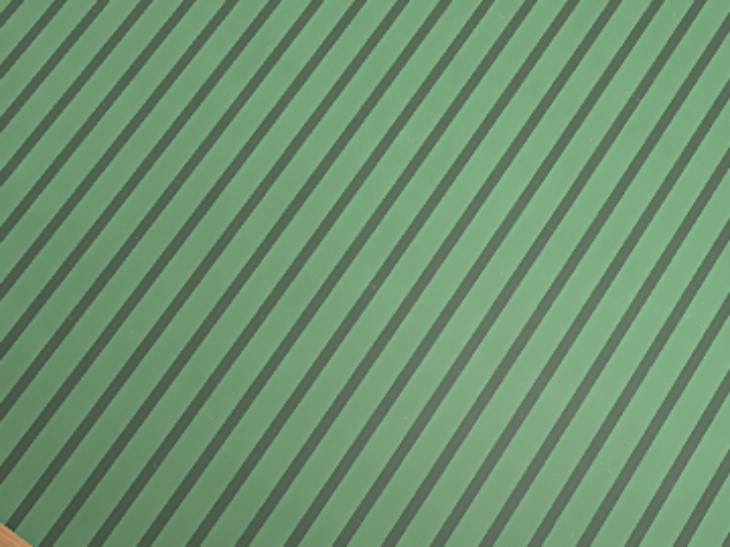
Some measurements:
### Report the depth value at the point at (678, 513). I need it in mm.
840

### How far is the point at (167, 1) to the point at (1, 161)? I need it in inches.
11.2

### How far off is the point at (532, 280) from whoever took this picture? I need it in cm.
90.4

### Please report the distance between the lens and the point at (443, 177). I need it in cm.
93.7

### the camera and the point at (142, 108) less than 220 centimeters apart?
Yes

